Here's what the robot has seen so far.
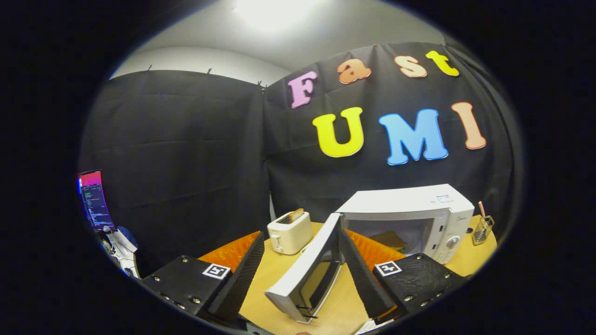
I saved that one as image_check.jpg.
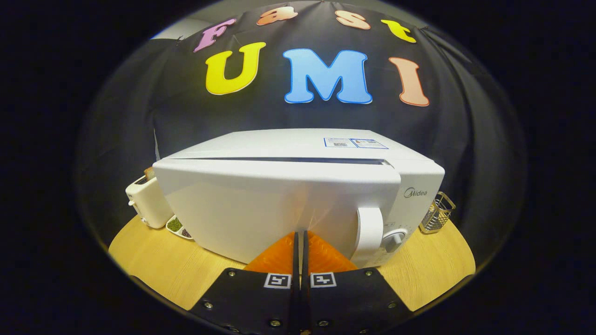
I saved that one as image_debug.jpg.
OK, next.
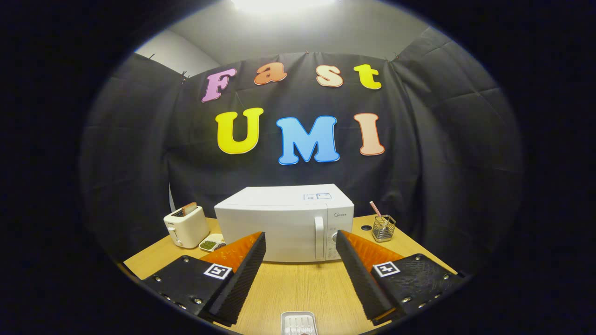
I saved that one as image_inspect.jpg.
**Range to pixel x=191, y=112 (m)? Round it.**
0.77 m

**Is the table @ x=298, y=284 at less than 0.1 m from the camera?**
nope

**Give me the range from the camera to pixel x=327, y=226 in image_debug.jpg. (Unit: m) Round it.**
0.14 m

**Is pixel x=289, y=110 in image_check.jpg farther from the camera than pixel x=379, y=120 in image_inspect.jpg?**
yep

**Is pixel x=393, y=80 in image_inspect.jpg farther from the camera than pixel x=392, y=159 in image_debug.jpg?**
yep

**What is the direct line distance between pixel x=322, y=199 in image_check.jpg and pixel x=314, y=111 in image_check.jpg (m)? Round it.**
0.64 m

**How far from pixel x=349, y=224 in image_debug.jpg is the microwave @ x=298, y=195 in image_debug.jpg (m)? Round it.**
0.06 m

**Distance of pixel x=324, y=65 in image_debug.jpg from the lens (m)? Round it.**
0.44 m

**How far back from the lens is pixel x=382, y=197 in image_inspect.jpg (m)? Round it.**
0.79 m

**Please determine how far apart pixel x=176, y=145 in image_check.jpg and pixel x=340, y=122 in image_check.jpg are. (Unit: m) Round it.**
0.95 m

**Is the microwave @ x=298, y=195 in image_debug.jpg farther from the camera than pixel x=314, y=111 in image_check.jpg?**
nope

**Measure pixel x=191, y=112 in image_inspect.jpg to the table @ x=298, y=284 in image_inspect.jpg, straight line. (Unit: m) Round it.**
1.22 m

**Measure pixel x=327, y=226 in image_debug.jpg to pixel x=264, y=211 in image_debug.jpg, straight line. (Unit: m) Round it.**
0.06 m

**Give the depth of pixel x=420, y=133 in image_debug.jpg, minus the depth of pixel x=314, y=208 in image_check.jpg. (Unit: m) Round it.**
-0.47 m

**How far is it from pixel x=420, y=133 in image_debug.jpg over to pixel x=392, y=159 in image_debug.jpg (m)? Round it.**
0.57 m

